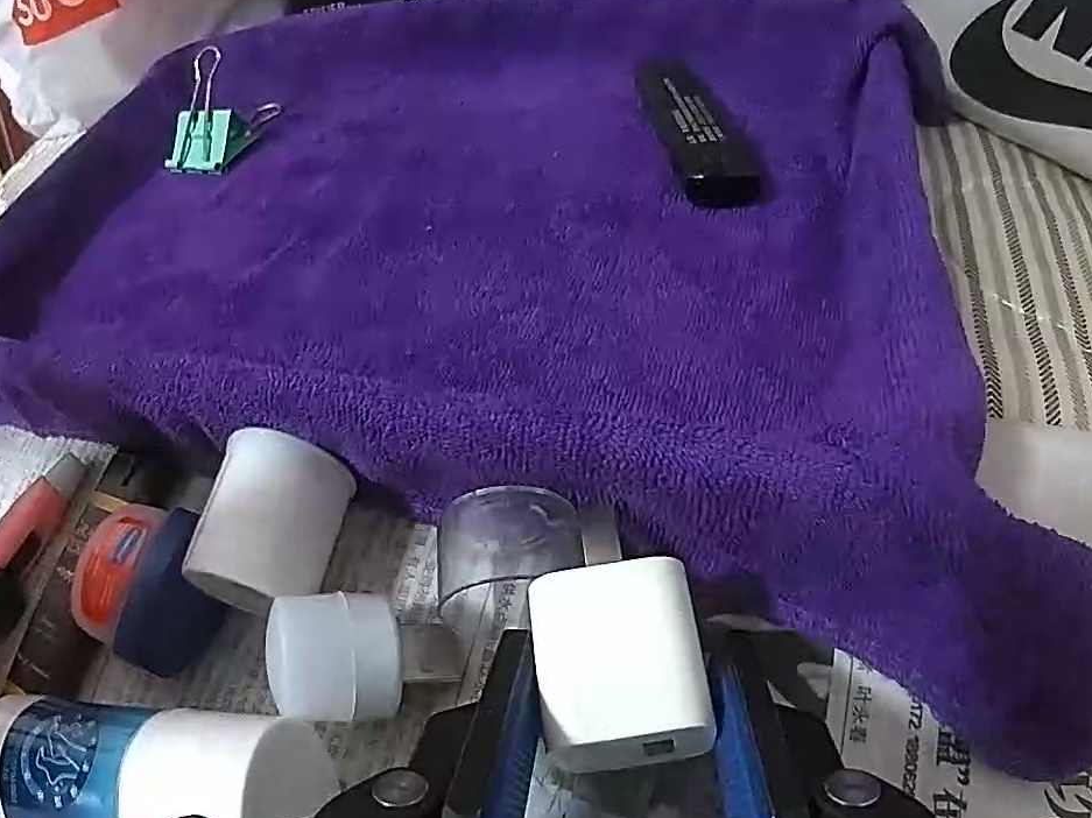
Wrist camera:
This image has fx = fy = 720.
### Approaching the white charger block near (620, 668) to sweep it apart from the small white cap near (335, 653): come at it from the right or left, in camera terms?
left

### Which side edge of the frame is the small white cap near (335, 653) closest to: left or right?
left

